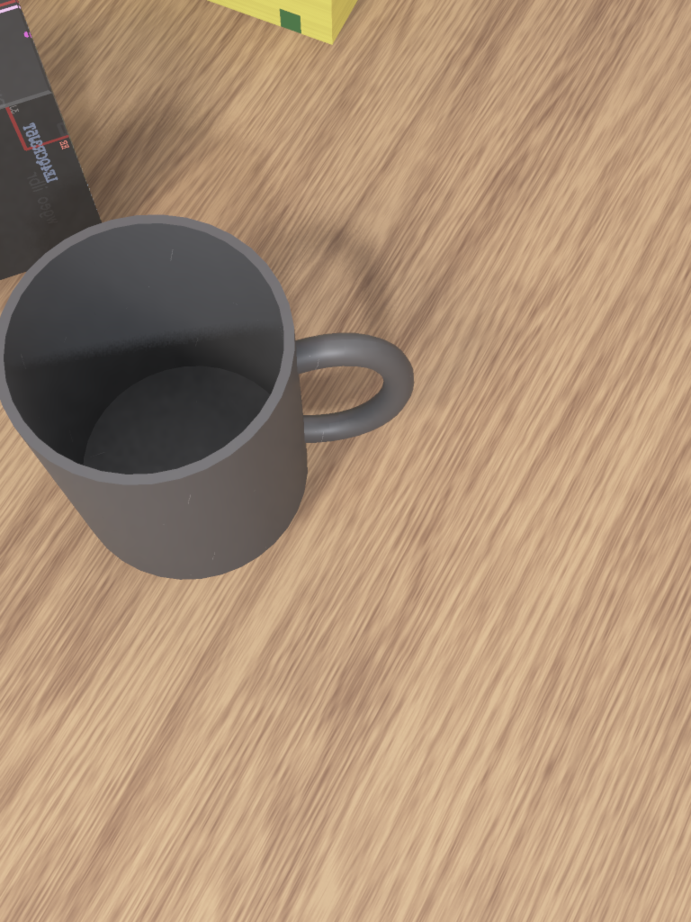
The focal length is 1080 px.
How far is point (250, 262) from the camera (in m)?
0.312
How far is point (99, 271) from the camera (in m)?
0.332
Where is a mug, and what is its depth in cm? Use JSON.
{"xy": [174, 388], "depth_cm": 40.3}
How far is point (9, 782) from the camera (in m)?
0.356
